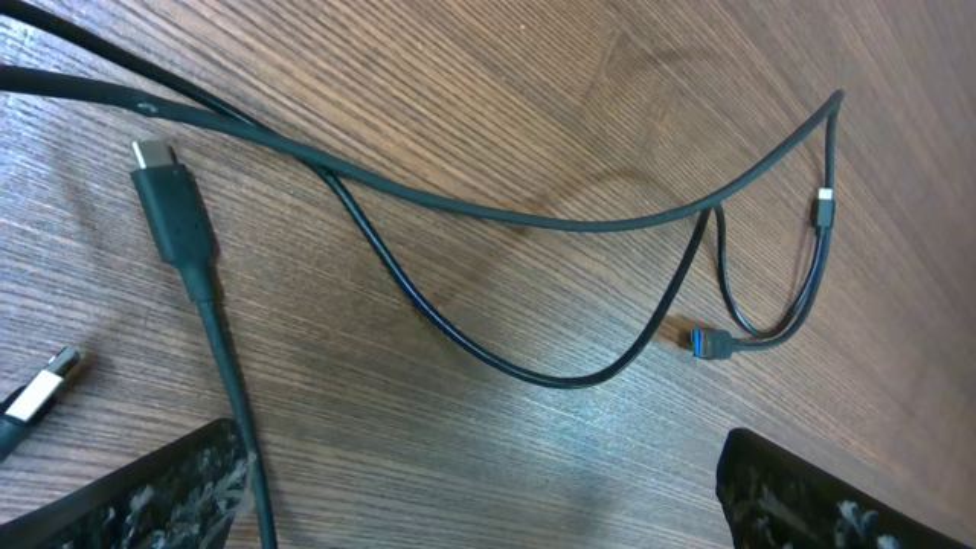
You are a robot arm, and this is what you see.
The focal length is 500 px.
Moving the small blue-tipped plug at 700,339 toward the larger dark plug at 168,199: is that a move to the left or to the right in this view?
Left
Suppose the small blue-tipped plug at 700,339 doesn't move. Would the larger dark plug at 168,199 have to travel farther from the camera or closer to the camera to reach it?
Farther
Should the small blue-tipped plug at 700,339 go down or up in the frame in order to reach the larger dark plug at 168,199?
Up
